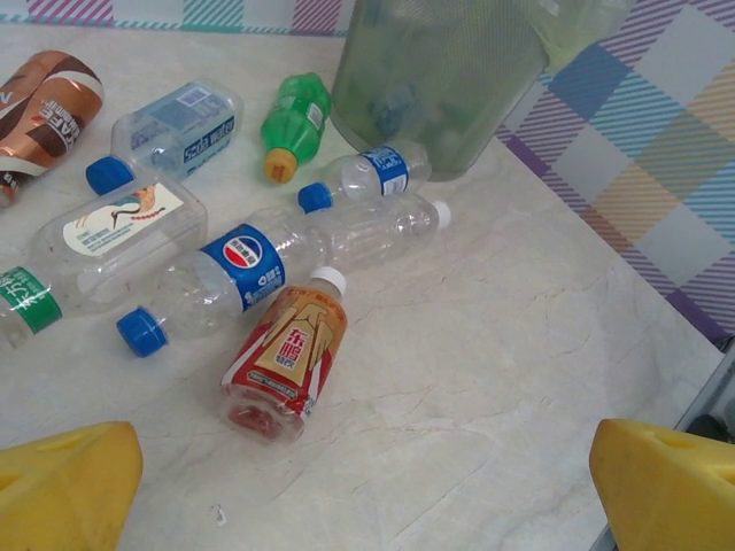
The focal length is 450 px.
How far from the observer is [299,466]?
298mm

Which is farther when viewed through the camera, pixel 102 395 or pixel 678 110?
pixel 678 110

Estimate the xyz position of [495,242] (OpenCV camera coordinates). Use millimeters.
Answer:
(158, -40, 531)

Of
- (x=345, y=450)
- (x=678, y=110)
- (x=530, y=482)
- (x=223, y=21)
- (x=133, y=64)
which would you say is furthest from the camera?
(x=223, y=21)

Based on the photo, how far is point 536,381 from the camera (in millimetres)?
417

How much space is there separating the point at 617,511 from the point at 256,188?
0.412m

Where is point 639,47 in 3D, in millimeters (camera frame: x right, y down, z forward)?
(377, -311, 604)

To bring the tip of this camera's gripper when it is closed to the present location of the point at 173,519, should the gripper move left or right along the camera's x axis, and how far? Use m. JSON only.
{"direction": "left", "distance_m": 0.108}

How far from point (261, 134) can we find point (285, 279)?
19.2cm

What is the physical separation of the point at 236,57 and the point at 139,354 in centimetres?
44.4

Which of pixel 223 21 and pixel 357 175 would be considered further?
pixel 223 21

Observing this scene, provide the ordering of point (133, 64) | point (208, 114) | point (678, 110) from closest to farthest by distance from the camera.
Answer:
point (208, 114), point (133, 64), point (678, 110)

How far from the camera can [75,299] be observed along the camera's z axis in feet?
0.907

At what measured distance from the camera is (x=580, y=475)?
1.217 feet

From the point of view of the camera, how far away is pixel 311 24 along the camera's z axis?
724 mm

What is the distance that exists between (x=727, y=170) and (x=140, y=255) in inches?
26.86

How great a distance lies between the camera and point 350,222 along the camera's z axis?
1.222 ft

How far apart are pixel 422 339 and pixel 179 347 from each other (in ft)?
0.657

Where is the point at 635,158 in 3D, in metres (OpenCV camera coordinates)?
(0.396, -0.170, 0.643)

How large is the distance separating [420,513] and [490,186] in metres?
0.436

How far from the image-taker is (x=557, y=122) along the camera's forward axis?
713 mm

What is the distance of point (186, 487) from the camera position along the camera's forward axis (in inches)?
10.53

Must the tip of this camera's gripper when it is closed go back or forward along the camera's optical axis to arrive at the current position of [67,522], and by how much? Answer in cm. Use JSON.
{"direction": "back", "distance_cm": 2.1}

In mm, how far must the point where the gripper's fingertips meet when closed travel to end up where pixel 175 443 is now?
231

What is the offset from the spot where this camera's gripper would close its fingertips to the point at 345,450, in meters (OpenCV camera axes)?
(-0.012, 0.086, 0.222)

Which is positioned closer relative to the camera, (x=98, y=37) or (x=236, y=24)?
(x=98, y=37)

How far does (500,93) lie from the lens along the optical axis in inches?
18.36
